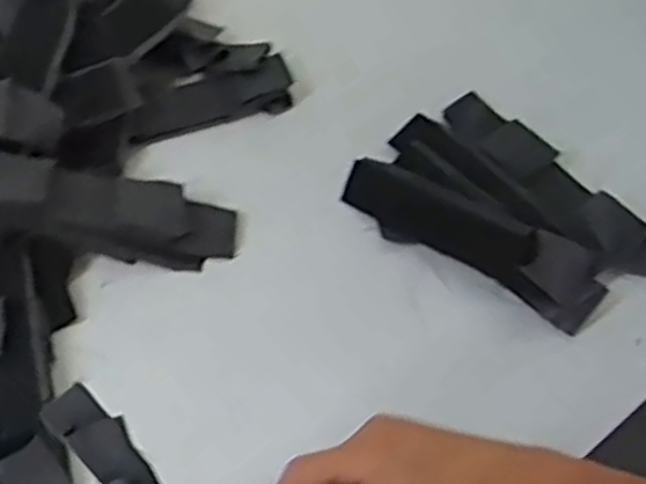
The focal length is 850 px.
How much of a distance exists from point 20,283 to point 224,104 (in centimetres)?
23.2

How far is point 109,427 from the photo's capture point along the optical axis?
1.279ft

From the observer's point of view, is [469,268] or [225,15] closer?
[469,268]

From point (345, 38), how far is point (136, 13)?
7.74 inches

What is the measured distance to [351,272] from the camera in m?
0.677

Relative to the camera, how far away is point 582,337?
0.630 meters

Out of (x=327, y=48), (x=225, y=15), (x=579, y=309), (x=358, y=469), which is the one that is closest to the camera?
(x=358, y=469)

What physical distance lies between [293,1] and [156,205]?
22.0cm

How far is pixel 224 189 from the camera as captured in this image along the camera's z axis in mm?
703

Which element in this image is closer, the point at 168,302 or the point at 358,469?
the point at 358,469

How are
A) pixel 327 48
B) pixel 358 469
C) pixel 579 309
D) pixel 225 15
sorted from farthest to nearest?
1. pixel 225 15
2. pixel 327 48
3. pixel 579 309
4. pixel 358 469

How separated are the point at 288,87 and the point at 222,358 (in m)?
0.240

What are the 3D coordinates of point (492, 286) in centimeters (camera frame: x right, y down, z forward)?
(12.8, 3.4, 64.5)

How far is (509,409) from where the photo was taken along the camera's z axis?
2.176ft

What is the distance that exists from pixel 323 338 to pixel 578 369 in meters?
0.196

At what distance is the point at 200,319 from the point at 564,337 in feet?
0.915

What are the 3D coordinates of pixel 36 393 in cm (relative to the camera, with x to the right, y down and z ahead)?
(-20.1, 10.6, 59.1)

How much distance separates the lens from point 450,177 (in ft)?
2.171

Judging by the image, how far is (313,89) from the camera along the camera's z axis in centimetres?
72.6

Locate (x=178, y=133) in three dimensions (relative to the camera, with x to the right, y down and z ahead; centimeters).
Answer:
(-12.2, -9.2, 72.5)

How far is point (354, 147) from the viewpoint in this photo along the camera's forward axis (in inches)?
28.25

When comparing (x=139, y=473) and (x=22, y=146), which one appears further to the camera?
(x=22, y=146)

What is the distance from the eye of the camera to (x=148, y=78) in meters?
0.722
